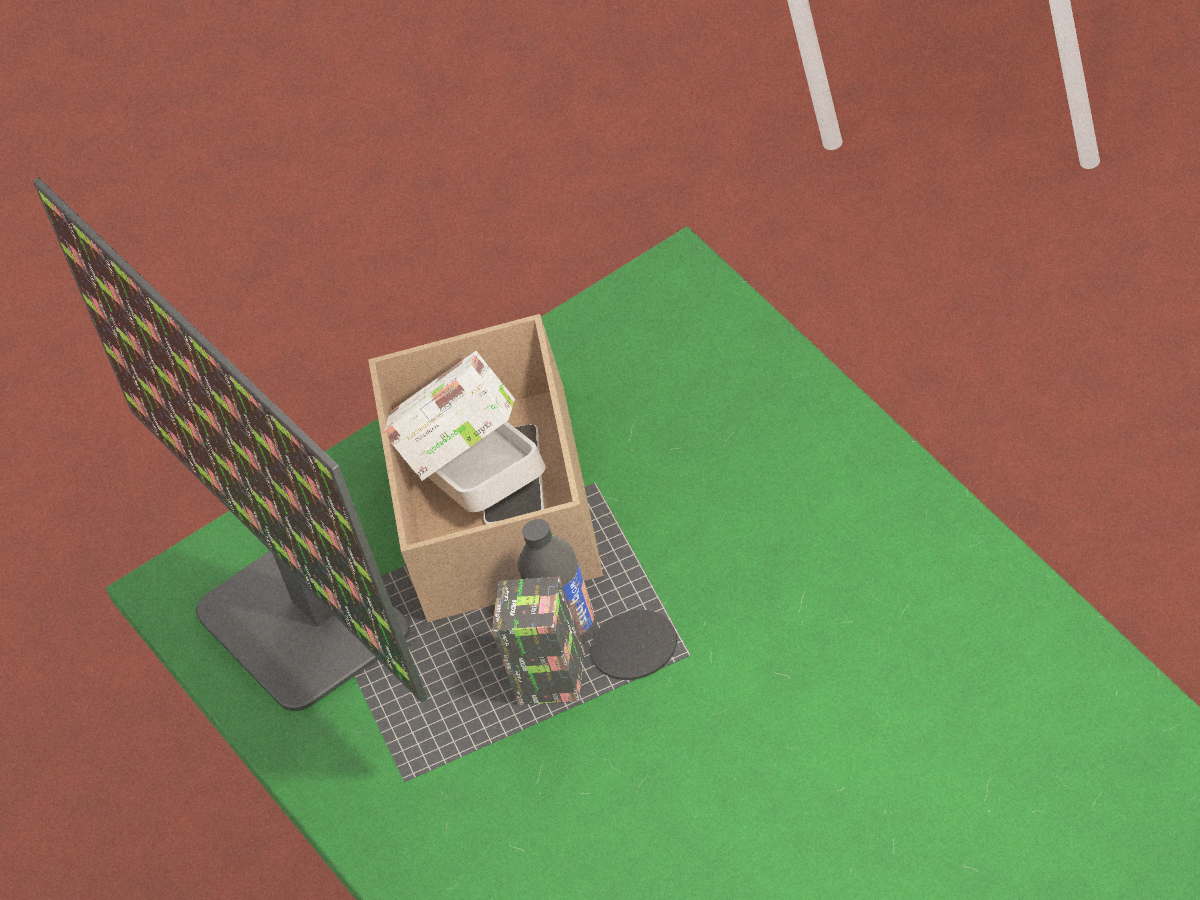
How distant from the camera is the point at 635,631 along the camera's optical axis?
4940mm

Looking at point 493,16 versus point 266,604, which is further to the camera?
point 493,16

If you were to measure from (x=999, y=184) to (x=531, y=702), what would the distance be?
1753mm

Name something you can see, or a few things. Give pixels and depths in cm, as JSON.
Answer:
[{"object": "monitor", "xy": [265, 480], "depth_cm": 478.5}, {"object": "tray", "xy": [490, 469], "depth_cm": 509.7}]

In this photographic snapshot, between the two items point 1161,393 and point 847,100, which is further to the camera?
point 847,100

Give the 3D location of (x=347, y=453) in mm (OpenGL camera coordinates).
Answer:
(-288, -4, -5219)

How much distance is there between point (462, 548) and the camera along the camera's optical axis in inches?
194.64

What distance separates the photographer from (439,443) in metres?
5.056

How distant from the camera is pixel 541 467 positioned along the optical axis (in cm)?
505.0

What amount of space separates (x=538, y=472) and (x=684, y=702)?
343 mm

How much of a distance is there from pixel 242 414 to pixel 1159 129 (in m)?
2.109

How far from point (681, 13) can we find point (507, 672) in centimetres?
212.5

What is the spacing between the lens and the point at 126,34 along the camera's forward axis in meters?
7.030

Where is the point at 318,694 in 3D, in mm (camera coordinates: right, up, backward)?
(-306, -266, -4970)

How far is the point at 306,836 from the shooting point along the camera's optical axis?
4.872 meters

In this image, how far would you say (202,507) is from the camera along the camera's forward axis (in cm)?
631.8

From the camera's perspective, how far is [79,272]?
195.24 inches

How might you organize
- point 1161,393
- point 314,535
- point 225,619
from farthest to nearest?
point 1161,393, point 225,619, point 314,535
